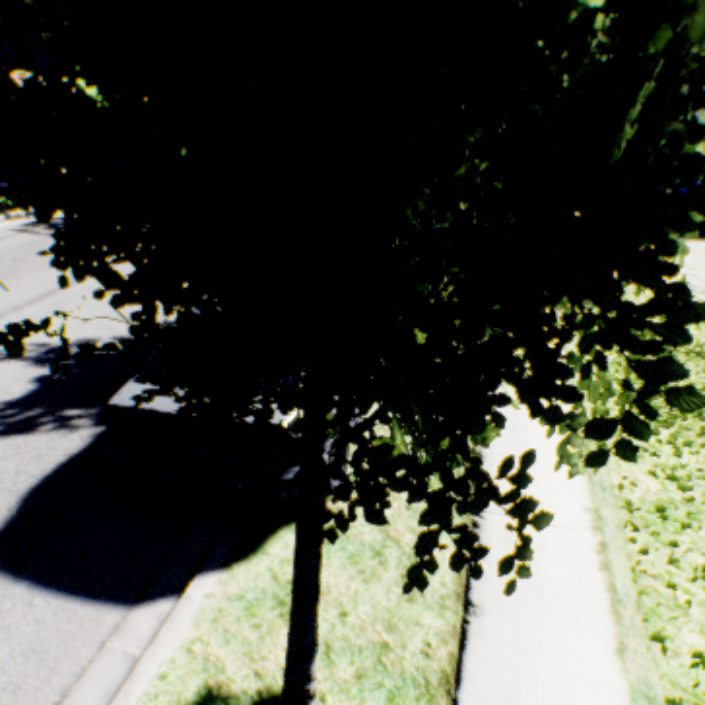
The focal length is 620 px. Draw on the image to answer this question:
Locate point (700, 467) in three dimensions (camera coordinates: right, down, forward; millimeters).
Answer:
(4227, 1403, 7073)

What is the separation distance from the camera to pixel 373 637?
14.3 feet

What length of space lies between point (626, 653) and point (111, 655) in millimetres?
3705

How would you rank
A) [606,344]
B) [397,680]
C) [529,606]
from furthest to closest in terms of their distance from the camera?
[529,606] > [397,680] > [606,344]

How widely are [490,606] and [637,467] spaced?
130 inches

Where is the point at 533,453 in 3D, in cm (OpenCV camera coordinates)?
(48, 27, 158)

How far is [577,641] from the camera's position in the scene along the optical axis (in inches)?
173

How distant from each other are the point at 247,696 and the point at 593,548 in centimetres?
331

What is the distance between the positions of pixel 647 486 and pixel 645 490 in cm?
7

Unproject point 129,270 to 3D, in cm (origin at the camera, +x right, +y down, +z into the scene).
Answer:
(-407, -144, 1217)

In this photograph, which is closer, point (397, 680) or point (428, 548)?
point (428, 548)

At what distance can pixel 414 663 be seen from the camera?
416cm

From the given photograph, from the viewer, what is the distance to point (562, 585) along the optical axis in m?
4.96

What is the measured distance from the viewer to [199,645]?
13.9 feet

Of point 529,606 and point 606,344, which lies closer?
point 606,344

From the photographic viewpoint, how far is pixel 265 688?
394 cm

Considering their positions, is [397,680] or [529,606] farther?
[529,606]

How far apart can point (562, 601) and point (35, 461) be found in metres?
5.13

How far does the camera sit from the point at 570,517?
584 centimetres

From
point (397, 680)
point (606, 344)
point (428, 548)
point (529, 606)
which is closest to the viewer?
point (606, 344)

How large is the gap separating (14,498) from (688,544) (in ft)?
20.8

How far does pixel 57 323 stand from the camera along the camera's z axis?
9577mm

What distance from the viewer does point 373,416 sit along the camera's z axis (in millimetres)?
3340
